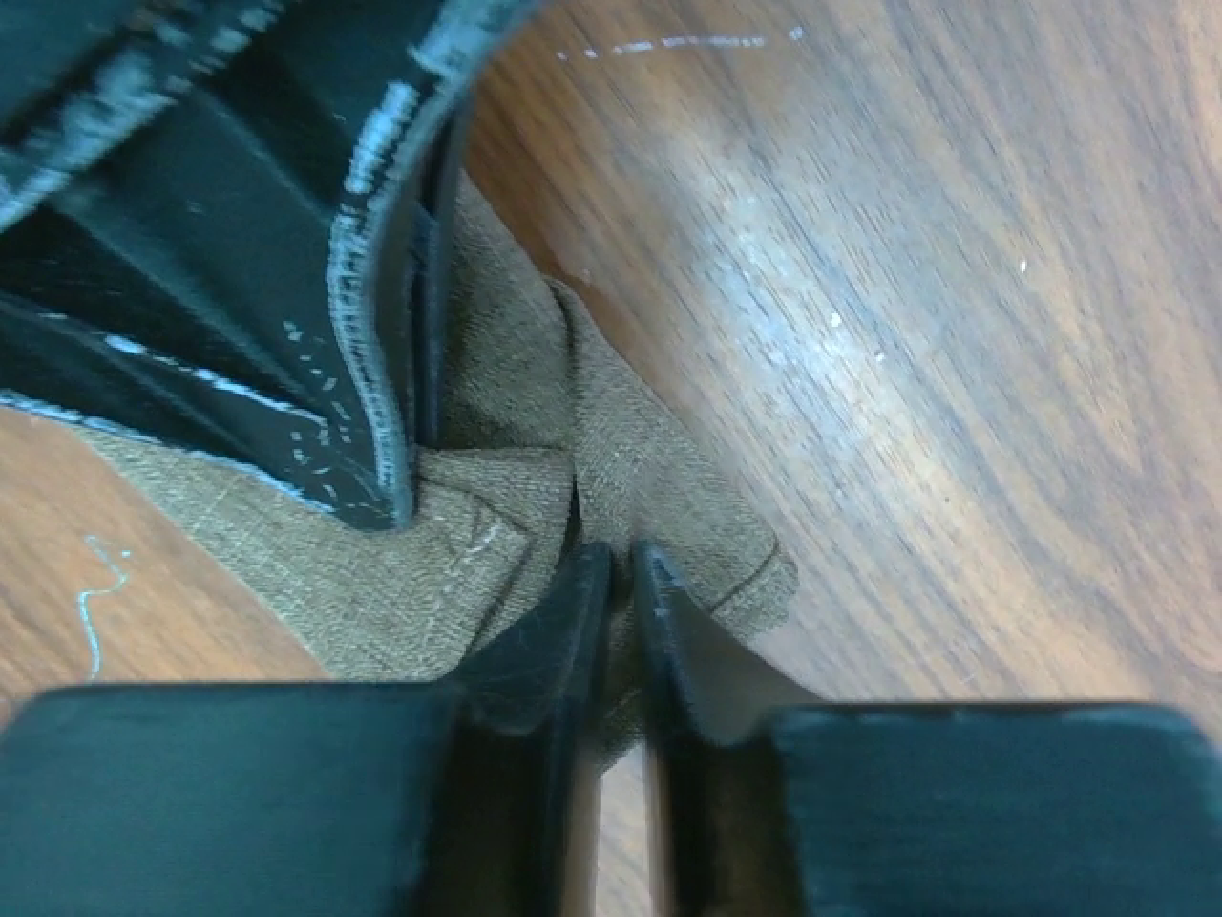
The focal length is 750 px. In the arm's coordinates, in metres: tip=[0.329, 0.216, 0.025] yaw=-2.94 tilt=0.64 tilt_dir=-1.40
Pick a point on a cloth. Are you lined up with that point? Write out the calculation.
Cloth: pixel (562, 449)
Where the gripper would land if lowered vertically: (619, 560)
Error right in the picture ≈ -0.011 m
Error up in the picture ≈ 0.023 m
Picture right, in the arm's axes = (cos(yaw), sin(yaw)) = (cos(-2.94), sin(-2.94)) = (-0.980, -0.200)
Picture up, in the arm's axes = (-sin(yaw), cos(yaw)) = (0.200, -0.980)
Move = error right * picture right + error up * picture up = -0.011 * (-0.980, -0.200) + 0.023 * (0.200, -0.980) = (0.015, -0.020) m
Target = tip + move = (0.329, 0.216) + (0.015, -0.020) = (0.344, 0.196) m
Length of the move = sqrt(0.015^2 + (-0.020)^2) = 0.025 m
Lined up (within 0.02 m)? 0.025 >= 0.02, so no
